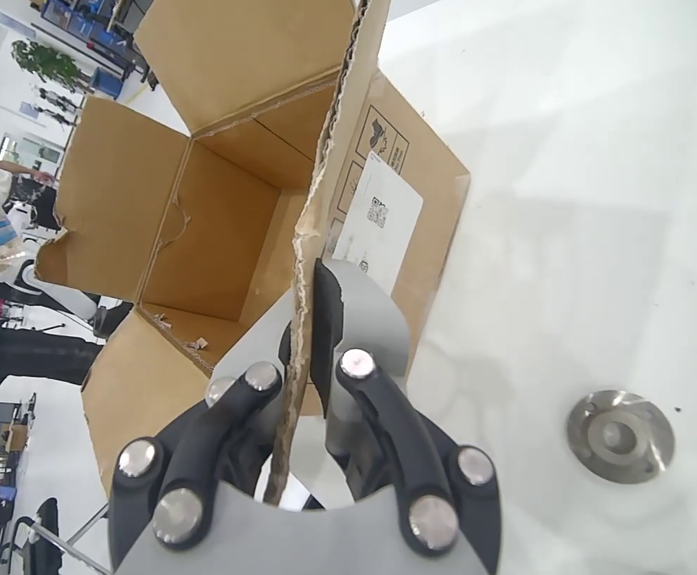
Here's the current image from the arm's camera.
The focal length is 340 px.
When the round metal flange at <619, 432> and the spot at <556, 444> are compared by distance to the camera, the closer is the round metal flange at <619, 432>.
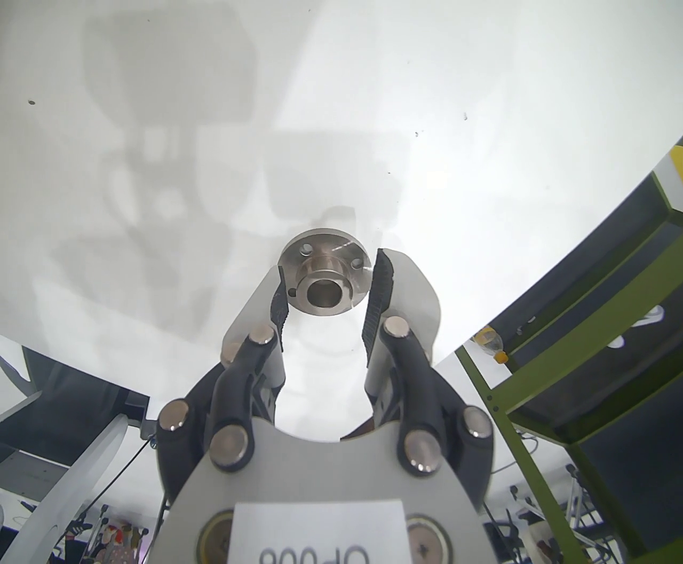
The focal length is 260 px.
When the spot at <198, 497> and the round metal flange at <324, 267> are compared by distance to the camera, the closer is the spot at <198, 497>.
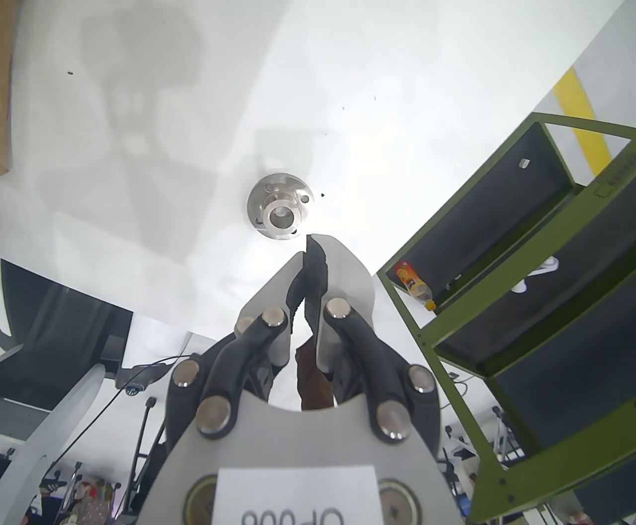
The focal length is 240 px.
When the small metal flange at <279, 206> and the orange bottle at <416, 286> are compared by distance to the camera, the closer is the small metal flange.
